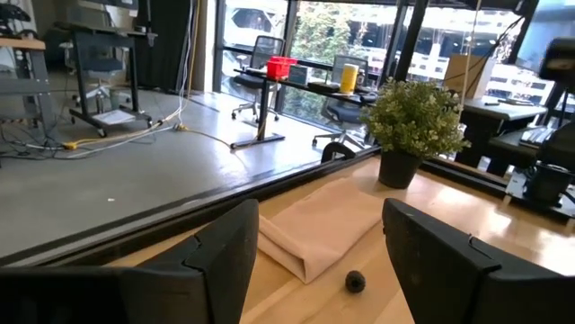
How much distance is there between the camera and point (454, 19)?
2.783 meters

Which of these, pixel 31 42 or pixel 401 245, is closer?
pixel 401 245

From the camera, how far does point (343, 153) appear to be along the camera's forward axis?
700 millimetres

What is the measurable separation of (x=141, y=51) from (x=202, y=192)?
313.8 centimetres

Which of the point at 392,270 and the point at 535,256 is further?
the point at 535,256

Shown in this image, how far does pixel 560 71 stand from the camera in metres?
0.326

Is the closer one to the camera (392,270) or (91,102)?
(392,270)

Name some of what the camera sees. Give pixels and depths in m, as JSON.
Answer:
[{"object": "dark berry", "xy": [356, 282], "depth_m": 0.327}, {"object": "brownish sheet", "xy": [323, 225], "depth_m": 0.427}]

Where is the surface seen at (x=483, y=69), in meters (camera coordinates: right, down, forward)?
(0.729, -0.357, 1.083)

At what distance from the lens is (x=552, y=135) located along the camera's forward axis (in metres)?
0.557

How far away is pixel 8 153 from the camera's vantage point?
2.099 metres

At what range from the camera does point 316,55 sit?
3.746 meters

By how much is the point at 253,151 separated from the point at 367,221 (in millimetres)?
2495

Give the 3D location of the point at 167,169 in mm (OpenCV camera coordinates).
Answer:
(-964, 38, 2283)

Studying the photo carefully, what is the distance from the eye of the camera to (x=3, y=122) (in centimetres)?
248.3

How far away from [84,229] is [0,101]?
87.41 inches

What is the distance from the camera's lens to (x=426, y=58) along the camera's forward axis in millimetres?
2980

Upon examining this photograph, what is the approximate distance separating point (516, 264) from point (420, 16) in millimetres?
1050
